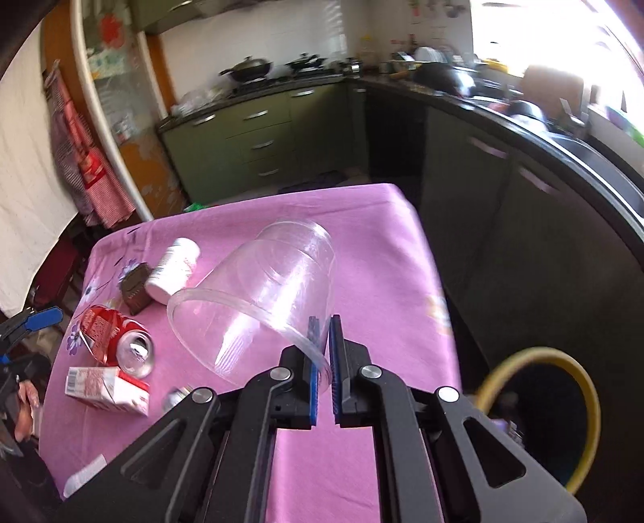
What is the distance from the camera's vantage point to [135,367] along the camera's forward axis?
0.619 ft

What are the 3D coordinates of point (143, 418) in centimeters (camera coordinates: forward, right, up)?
(17.2, -18.4, -15.9)

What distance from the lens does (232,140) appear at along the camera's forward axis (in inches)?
55.83

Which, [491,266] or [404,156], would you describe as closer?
[491,266]

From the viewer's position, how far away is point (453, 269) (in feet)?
2.80

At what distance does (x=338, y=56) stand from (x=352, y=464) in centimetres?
229.2

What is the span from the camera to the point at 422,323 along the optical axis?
0.699 feet

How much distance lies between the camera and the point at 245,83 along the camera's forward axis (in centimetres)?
136.8

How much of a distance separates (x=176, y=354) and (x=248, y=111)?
155.7 centimetres

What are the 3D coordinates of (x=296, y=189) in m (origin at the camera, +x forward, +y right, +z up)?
(1.720, -0.164, 0.550)

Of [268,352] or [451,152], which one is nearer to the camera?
[268,352]

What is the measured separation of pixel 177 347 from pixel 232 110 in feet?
5.08

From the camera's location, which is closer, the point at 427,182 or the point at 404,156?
the point at 427,182

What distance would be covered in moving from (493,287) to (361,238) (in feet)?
1.96

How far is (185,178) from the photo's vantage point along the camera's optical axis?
1.51m

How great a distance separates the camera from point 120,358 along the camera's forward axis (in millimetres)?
170

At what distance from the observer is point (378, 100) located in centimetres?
99.1

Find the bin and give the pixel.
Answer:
(539,402)

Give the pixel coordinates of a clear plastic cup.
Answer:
(266, 290)
